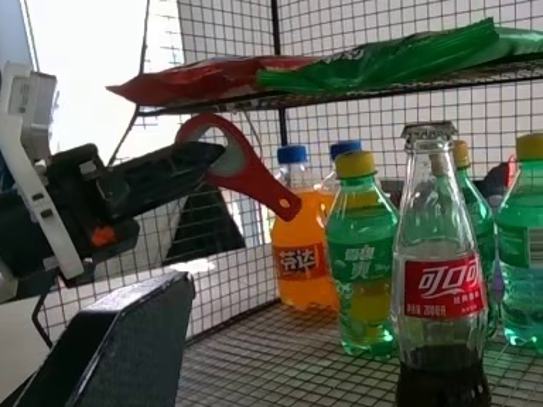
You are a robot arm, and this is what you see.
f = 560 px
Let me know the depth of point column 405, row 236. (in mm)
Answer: Roughly 304 mm
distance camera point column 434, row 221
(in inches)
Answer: Roughly 11.7 in
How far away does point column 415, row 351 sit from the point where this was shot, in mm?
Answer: Roughly 300 mm
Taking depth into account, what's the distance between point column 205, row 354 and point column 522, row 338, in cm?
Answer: Roughly 25.5 cm
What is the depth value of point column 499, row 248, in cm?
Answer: Roughly 38.4 cm
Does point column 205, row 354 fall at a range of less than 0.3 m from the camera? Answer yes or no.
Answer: No
